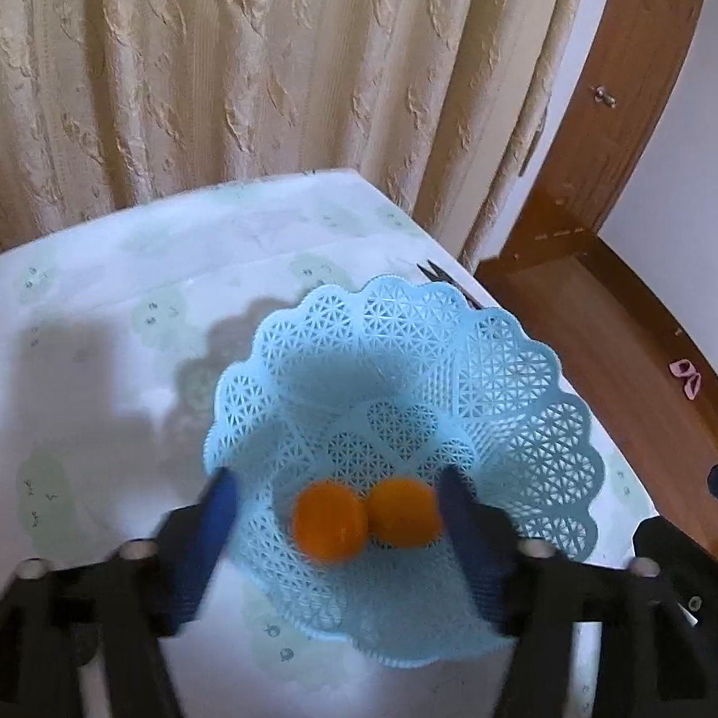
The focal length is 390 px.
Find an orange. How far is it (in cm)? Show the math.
Location: (328, 515)
Edge pixels: (292, 521), (367, 521)
Size in the image = 367 − 292 = 75 px
Physical size ≈ 3.5 cm
Depth = focal length × physical size ÷ size in the image = 390 × 3.5 ÷ 75 = 18.2 cm
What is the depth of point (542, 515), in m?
0.193
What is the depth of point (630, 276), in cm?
170.7
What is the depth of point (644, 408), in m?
1.328
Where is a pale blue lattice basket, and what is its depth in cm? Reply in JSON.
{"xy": [388, 379], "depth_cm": 25.7}
